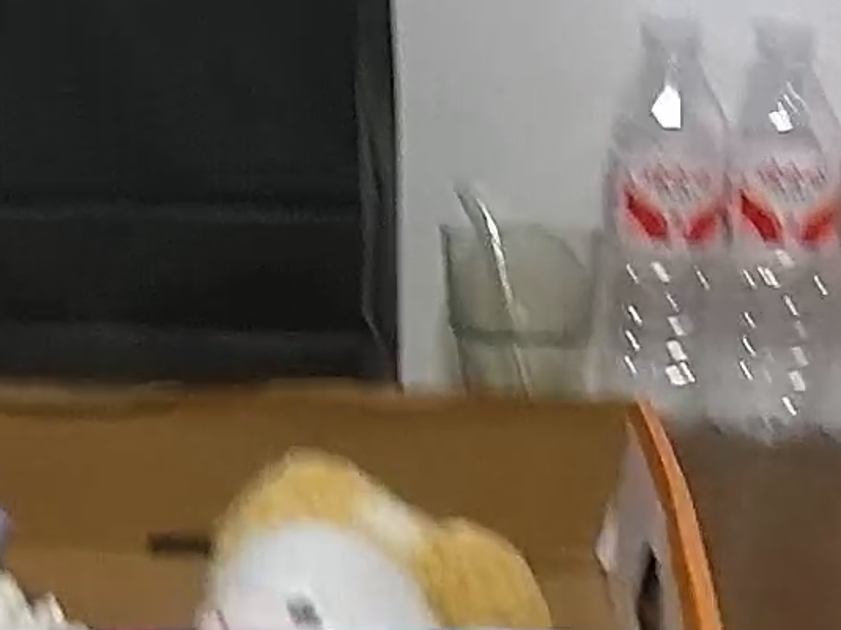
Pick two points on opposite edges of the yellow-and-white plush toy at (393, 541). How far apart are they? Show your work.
Physical size: about 8.8 cm
Edge pixels: (214, 541), (507, 541)
Size in the image = 507 - 214 = 293 px
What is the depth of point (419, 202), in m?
0.650
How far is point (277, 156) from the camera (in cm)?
54.2
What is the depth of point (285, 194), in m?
0.547
